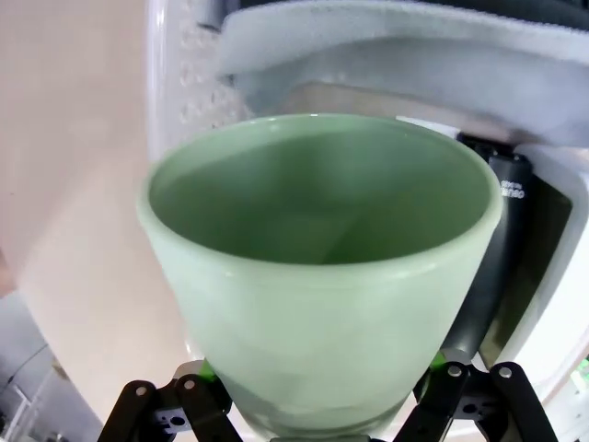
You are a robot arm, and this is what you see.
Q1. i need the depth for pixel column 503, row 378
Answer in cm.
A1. The camera is 8.8 cm from pixel column 503, row 378.

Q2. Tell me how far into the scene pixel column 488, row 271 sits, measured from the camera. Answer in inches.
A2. 5.4 in, roughly.

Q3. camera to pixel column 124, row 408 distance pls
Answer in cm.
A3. About 8.7 cm from the camera.

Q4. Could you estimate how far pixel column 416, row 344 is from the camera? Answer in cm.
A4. About 7.2 cm.

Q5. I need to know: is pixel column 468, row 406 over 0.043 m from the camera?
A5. yes

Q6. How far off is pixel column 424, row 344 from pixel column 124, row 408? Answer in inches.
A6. The distance is about 3.7 in.

